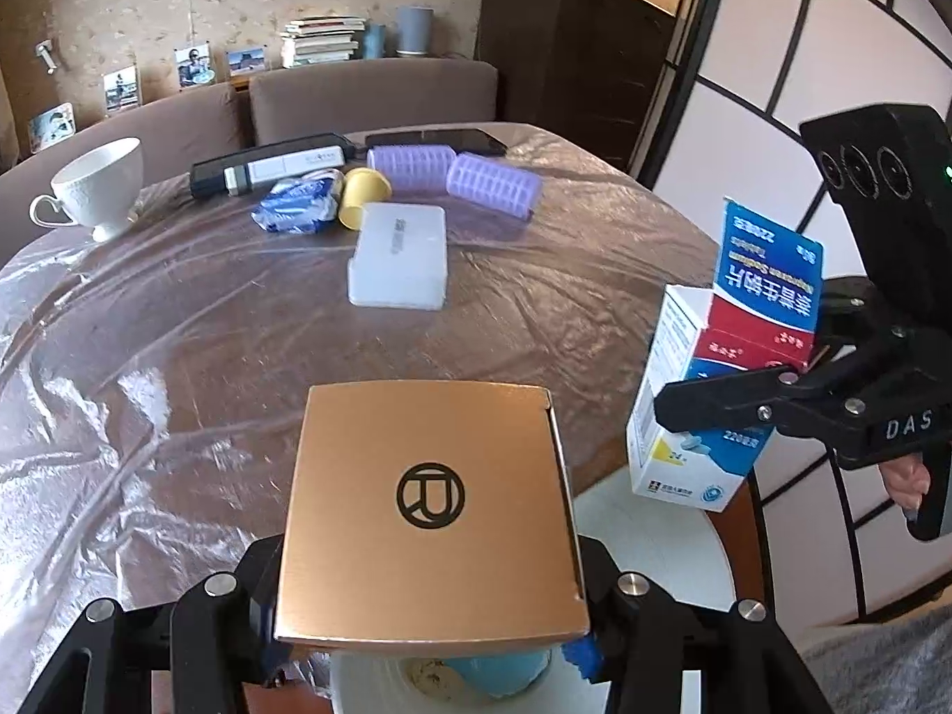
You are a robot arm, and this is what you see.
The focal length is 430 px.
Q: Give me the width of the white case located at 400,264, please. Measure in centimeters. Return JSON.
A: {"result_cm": 5.2}
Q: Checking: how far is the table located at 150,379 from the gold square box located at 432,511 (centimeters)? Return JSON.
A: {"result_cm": 19.2}
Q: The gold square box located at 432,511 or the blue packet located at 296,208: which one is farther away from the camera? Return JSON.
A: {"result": "blue packet"}
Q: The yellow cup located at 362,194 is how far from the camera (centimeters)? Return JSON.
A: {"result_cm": 26.2}
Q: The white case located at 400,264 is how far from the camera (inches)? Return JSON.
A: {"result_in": 8.6}
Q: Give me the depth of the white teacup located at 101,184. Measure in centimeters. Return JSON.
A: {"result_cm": 21.4}
